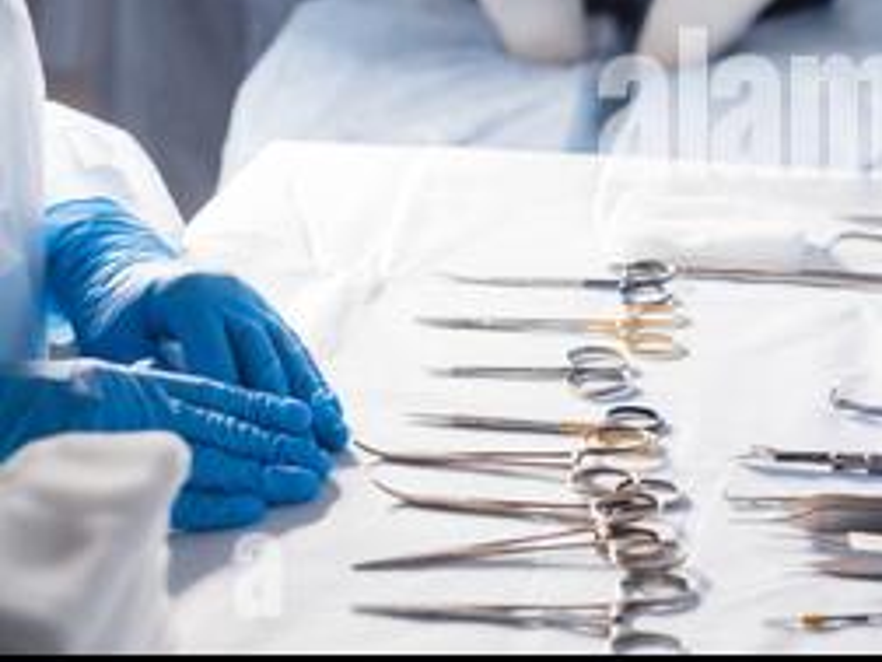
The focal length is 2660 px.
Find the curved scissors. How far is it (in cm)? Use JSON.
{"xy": [579, 618], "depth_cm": 136.6}
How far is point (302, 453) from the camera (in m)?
1.487
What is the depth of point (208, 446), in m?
1.434
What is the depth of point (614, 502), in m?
1.476
